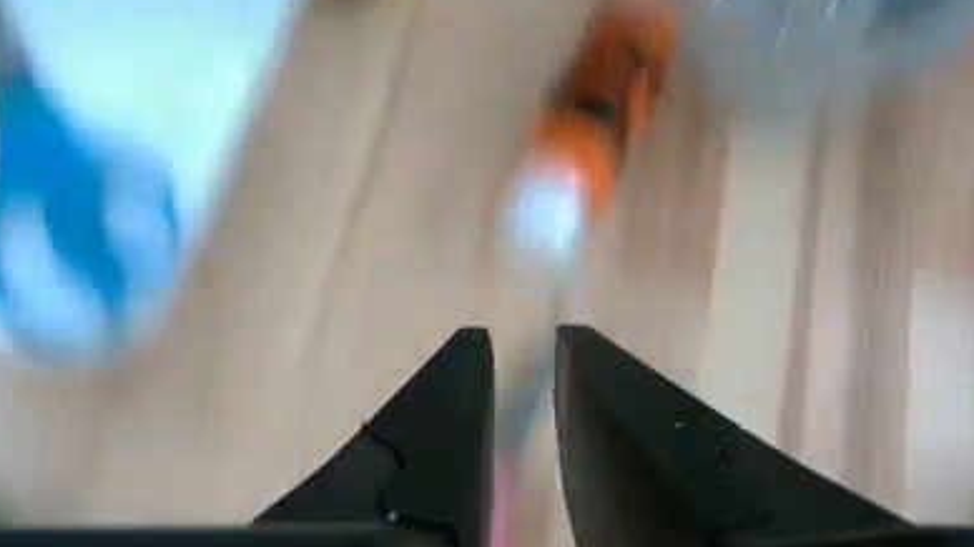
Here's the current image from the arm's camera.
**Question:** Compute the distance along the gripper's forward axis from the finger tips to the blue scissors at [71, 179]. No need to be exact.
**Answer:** 132 millimetres.

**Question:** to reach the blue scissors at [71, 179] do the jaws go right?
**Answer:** No.

